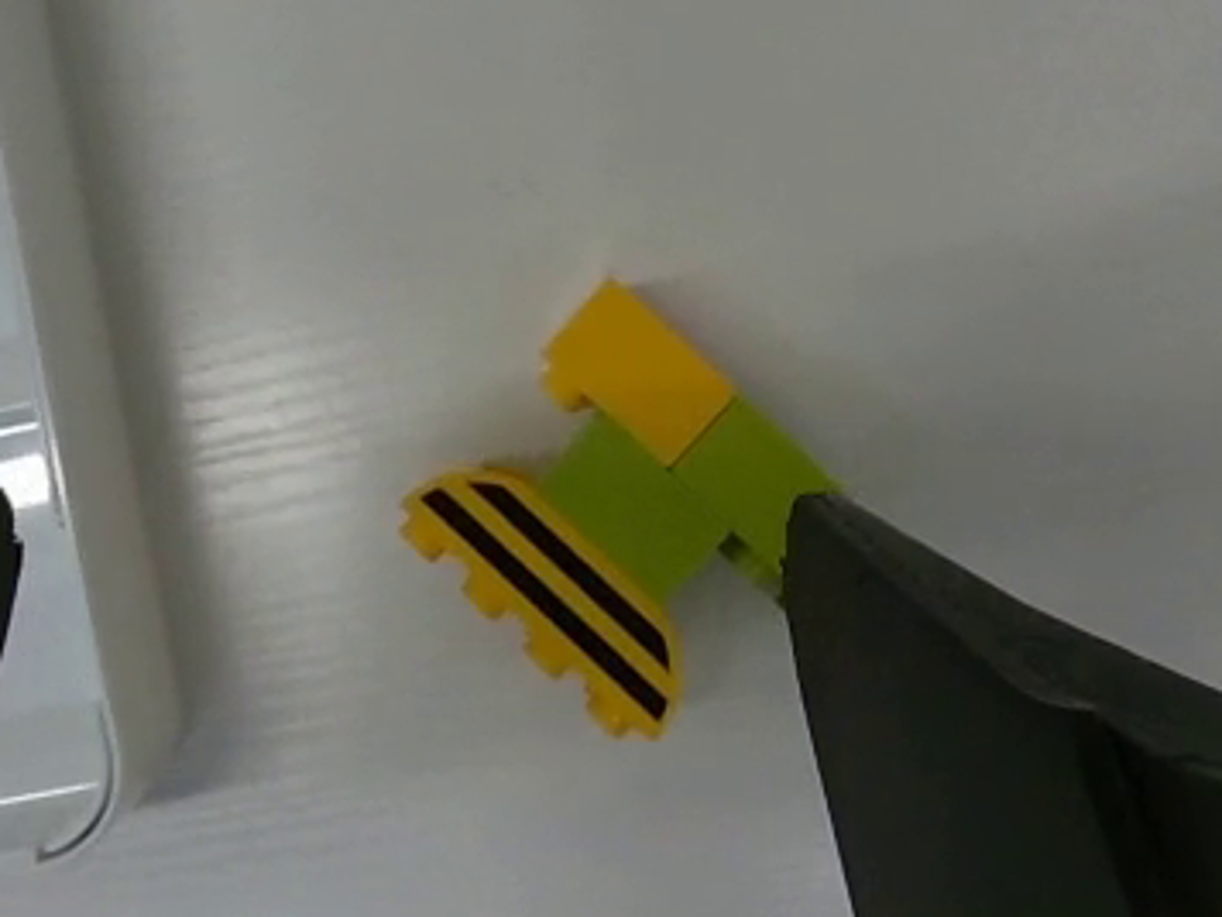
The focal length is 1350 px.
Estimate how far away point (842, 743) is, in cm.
12.7
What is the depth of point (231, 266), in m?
0.282
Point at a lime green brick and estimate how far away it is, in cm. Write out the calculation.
Position in the image: (657, 530)
Edge pixels: (570, 450), (698, 569)
Span in the image = √((698 − 570)² + (569 − 450)²) = 175 px
Physical span ≈ 3.1 cm
Depth = focal length × physical span / span in the image = 1350 × 3.1 / 175 = 23.9 cm
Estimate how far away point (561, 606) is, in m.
0.244
